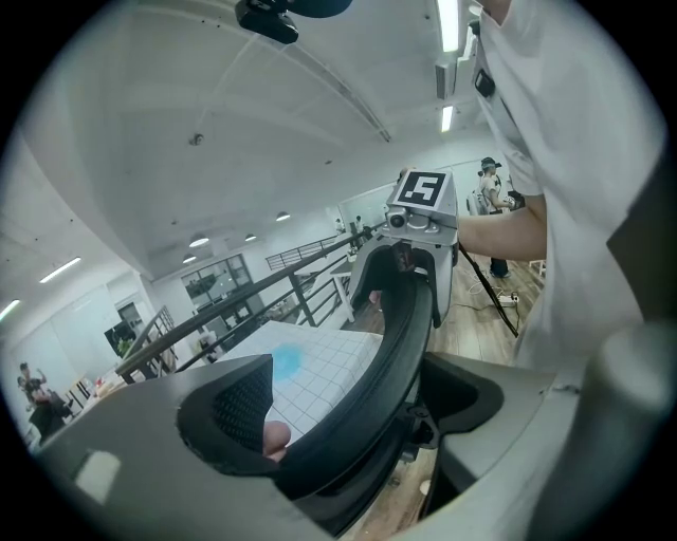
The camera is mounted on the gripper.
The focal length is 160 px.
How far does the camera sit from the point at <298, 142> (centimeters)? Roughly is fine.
I'd say 284 cm.
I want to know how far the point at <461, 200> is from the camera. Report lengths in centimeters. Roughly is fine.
Around 365 cm.
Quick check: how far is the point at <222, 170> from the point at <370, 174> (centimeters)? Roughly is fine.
approx 401 cm
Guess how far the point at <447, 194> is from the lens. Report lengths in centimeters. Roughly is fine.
16 cm, roughly.
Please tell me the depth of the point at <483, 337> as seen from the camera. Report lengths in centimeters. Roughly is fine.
I'd say 108 cm.
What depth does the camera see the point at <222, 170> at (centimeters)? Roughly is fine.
251 cm.
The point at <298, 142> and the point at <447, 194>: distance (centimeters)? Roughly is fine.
I'd say 396 cm.
